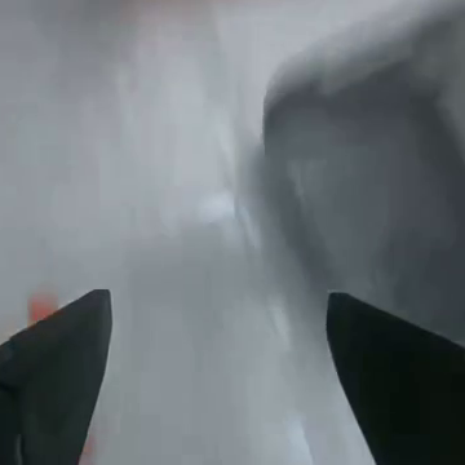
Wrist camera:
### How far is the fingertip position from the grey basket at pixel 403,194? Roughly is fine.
It measures 211 millimetres.

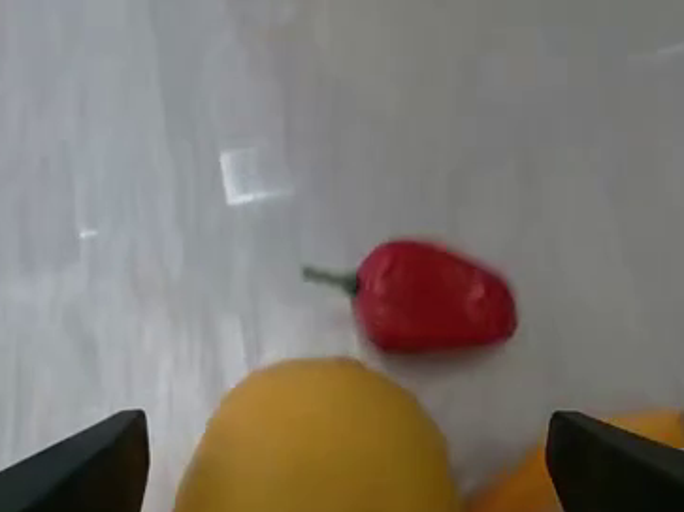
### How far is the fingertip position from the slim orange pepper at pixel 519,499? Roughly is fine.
It measures 46 millimetres.

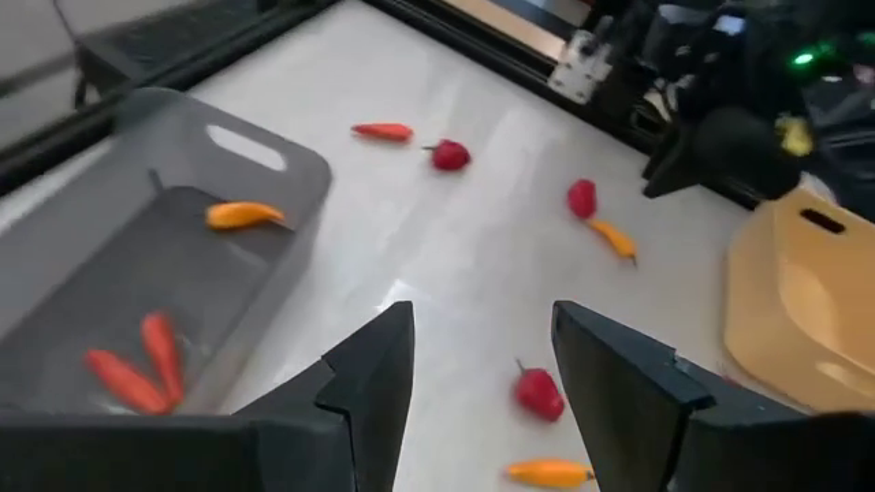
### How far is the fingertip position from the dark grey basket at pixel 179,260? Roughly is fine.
It measures 273 millimetres.

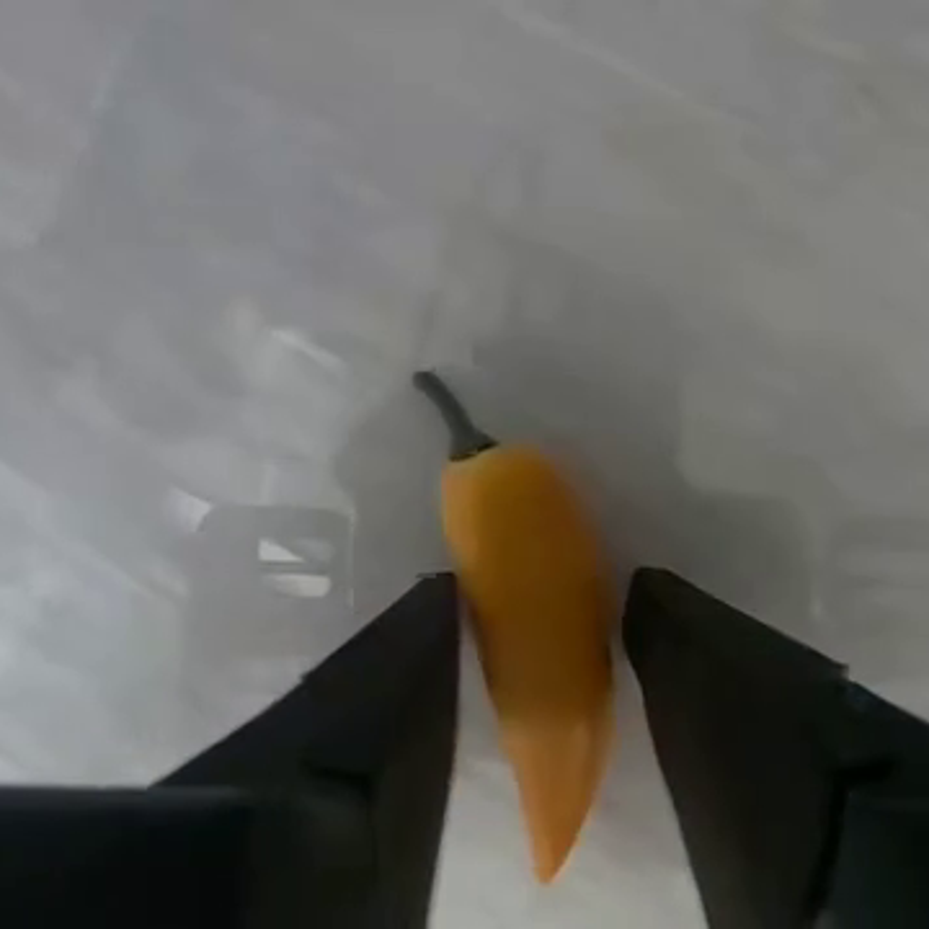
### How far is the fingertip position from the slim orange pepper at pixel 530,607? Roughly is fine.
It measures 16 millimetres.

